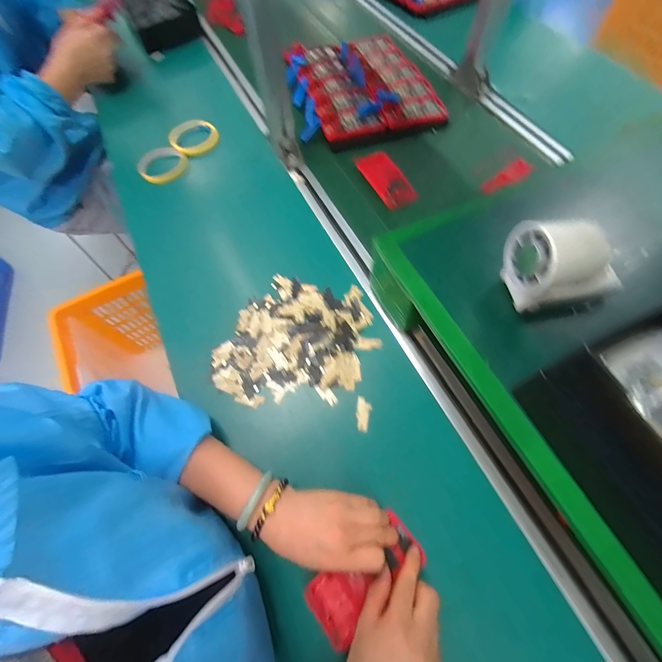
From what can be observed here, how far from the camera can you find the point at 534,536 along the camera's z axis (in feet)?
1.423

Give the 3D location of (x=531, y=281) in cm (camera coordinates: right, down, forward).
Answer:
(18.6, -4.6, 29.7)

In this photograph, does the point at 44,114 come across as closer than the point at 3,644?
No

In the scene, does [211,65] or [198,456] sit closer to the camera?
[198,456]

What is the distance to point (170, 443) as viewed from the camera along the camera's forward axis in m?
0.347

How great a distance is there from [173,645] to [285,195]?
1.199 meters

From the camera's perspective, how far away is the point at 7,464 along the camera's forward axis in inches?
7.34

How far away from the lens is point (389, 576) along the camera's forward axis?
315 millimetres

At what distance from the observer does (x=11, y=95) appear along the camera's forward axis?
2.104 feet

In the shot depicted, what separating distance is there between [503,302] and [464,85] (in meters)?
0.580

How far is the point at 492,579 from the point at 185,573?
0.617 metres

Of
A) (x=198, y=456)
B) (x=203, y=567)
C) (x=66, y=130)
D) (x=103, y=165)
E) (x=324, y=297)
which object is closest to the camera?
(x=203, y=567)

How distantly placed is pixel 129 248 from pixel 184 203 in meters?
0.254

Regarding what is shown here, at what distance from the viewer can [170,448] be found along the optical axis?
344 millimetres

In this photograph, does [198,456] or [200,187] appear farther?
[200,187]

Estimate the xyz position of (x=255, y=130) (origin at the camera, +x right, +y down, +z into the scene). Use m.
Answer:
(-0.216, -0.576, 0.923)

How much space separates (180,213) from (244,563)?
1.213m

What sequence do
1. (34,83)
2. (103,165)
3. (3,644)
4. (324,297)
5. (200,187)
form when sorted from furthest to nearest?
(200,187) → (103,165) → (34,83) → (324,297) → (3,644)

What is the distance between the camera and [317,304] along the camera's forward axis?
47.8cm

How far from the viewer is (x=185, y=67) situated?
76.8 cm

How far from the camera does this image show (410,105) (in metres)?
0.639

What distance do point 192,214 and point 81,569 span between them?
48.83 inches

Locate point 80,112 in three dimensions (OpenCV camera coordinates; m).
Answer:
(-0.637, -0.557, 0.817)
